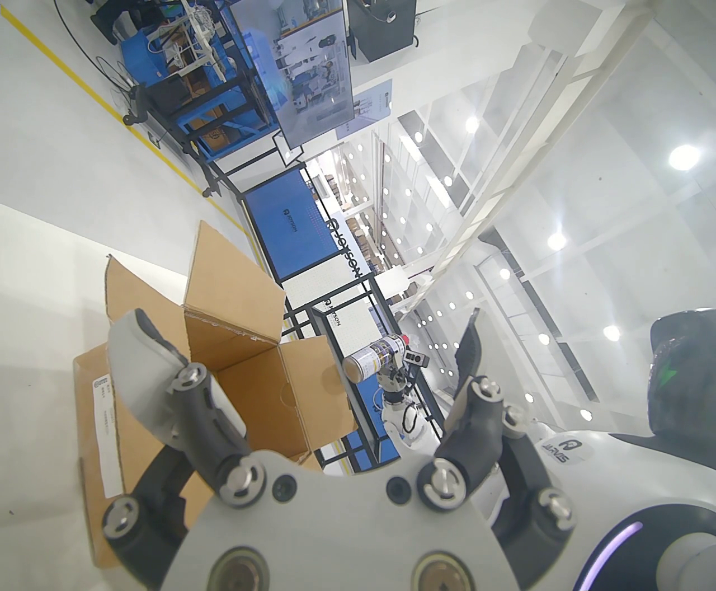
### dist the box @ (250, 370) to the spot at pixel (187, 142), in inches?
108.6 inches.

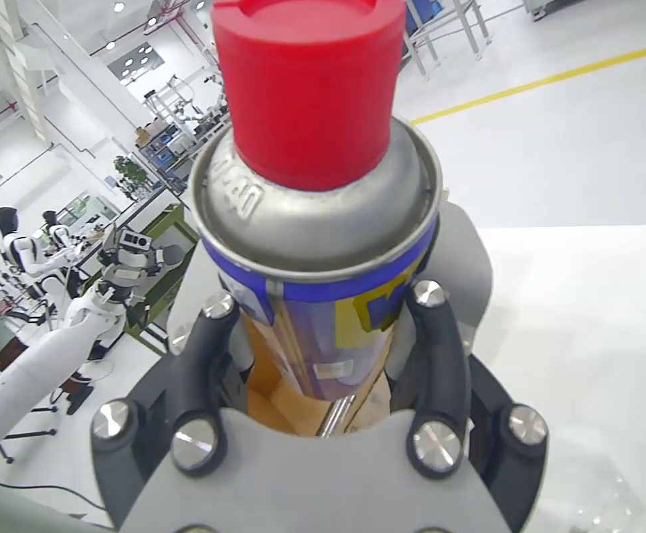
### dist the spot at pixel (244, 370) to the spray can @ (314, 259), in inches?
1.8 inches.

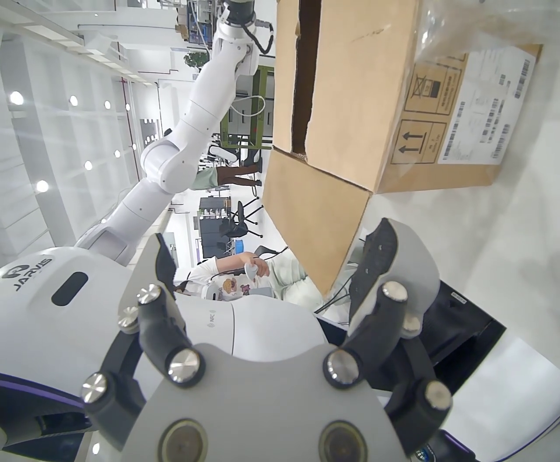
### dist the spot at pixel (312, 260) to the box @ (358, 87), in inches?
7.3 inches.

